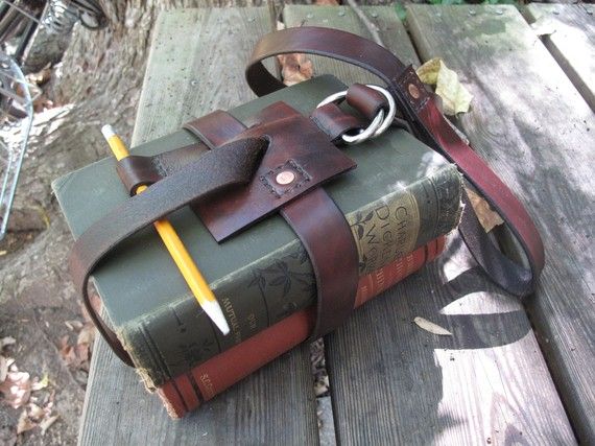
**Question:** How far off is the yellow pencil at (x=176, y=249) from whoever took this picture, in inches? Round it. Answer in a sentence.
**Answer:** From where the picture was taken, the yellow pencil at (x=176, y=249) is about 18 inches away.

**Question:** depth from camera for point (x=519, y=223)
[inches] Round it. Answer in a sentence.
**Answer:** Relative to the camera, point (x=519, y=223) sits at a depth of 22 inches.

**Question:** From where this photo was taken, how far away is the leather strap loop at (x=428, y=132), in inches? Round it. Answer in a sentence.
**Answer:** The leather strap loop at (x=428, y=132) has a depth from the camera of 22 inches.

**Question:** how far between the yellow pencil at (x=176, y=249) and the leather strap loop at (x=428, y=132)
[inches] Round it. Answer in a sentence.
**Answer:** From the yellow pencil at (x=176, y=249) to the leather strap loop at (x=428, y=132) it is 8 inches.

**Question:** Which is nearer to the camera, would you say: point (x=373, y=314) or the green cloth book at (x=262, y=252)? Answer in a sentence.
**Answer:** Weighing point (x=373, y=314) against the green cloth book at (x=262, y=252) for camera distance, the nearer is the green cloth book at (x=262, y=252).

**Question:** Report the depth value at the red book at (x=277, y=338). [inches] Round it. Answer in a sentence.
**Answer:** The distance between the lens and the red book at (x=277, y=338) is 20 inches.

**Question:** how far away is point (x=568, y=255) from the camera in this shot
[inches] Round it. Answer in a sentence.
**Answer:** Point (x=568, y=255) appears at a camera distance of 23 inches.

